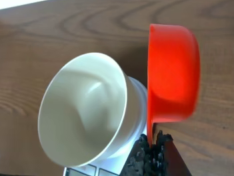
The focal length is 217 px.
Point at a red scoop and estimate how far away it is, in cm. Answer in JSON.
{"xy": [173, 74], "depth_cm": 9.3}
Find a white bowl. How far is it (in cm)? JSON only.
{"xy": [86, 110], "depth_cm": 38.4}
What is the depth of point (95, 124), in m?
0.372
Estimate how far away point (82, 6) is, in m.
0.572
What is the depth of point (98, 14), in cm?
52.8
